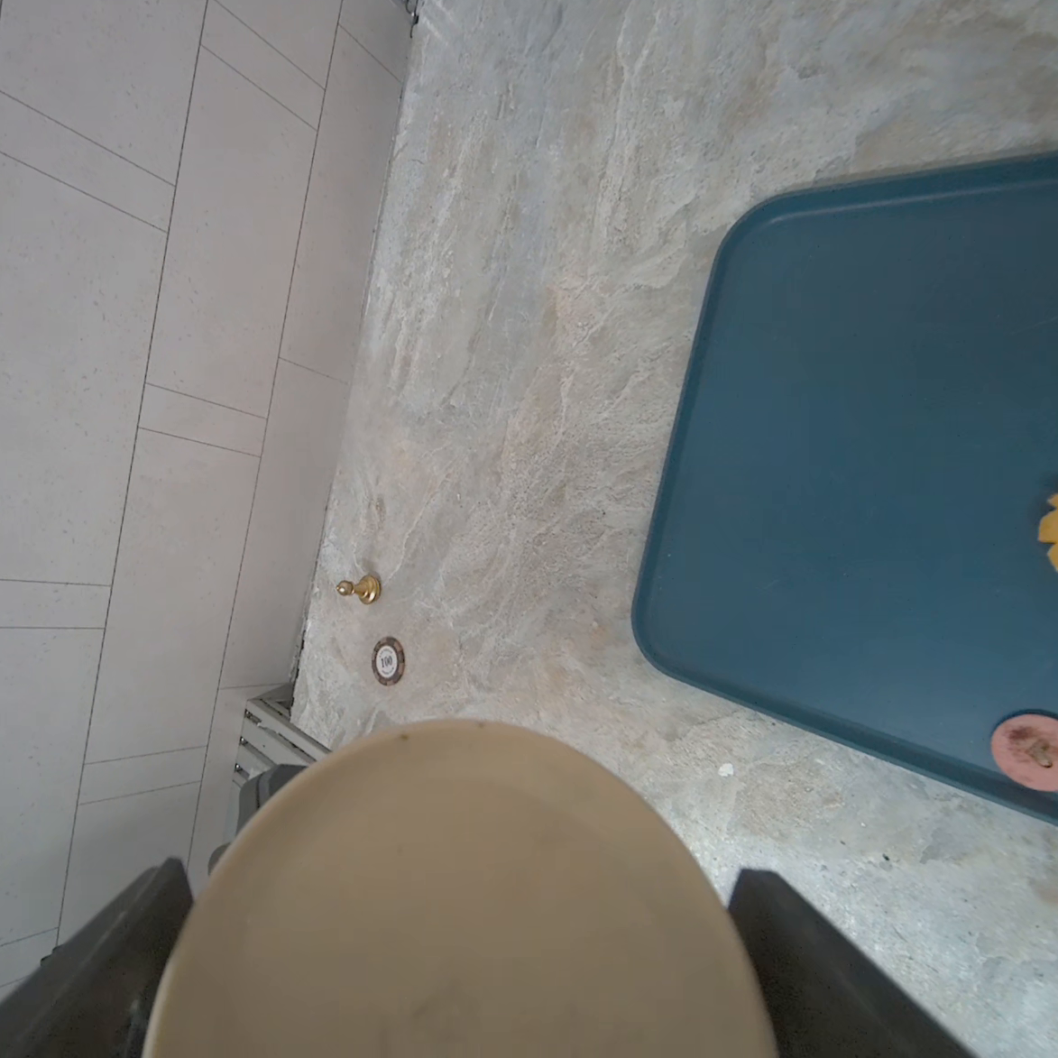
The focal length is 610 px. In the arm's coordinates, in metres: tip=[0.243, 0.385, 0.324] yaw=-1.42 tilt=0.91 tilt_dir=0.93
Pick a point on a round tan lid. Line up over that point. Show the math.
Round tan lid: at (552, 913)
Going straight down, the gripper lands at: (460, 896)
Error right in the image ≈ 0.019 m
Error up in the image ≈ 0.003 m
Image right, in the arm's axes = (cos(yaw), sin(yaw)) = (cos(-1.42), sin(-1.42)) = (0.150, -0.989)
Image up, in the arm's axes = (-sin(yaw), cos(yaw)) = (0.989, 0.150)
Move = error right * image right + error up * image up = 0.019 * (0.150, -0.989) + 0.003 * (0.989, 0.150) = (0.006, -0.018) m
Target = tip + move = (0.243, 0.385) + (0.006, -0.018) = (0.249, 0.367) m
Length of the move = sqrt(0.006^2 + (-0.018)^2) = 0.019 m
Lined up to begin with (within 0.02 m)? 0.019 < 0.02, so yes
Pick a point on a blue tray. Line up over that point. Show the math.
Blue tray: at (967, 338)
Going straight down, the gripper lands at: (460, 896)
Error right in the image ≈ 0.063 m
Error up in the image ≈ 0.176 m
Image right, in the arm's axes = (cos(yaw), sin(yaw)) = (cos(-1.42), sin(-1.42)) = (0.150, -0.989)
Image up, in the arm's axes = (-sin(yaw), cos(yaw)) = (0.989, 0.150)
Move = error right * image right + error up * image up = 0.063 * (0.150, -0.989) + 0.176 * (0.989, 0.150) = (0.184, -0.036) m
Target = tip + move = (0.243, 0.385) + (0.184, -0.036) = (0.427, 0.349) m
Length of the move = sqrt(0.184^2 + (-0.036)^2) = 0.187 m
Lined up to begin with (within 0.02 m)? 0.187 >= 0.02, so no
